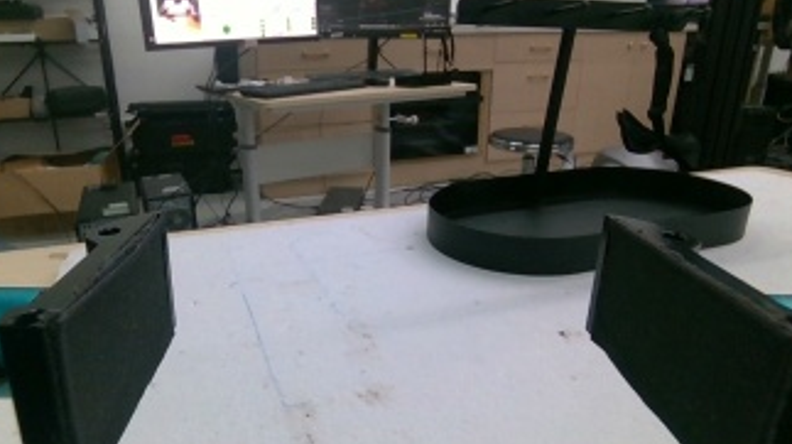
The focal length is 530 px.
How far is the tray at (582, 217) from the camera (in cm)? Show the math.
Real size ≈ 28.5 cm
Edge pixels: (427, 235), (752, 203)
Size in the image = √((752 − 427)² + (235 − 203)²) = 327 px
Distance from the camera = focal length × real size ÷ size in the image = 530 × 28.5 ÷ 327 = 46.2 cm
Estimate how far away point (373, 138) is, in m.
2.208
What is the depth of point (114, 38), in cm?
294.2
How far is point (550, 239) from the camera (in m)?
0.374
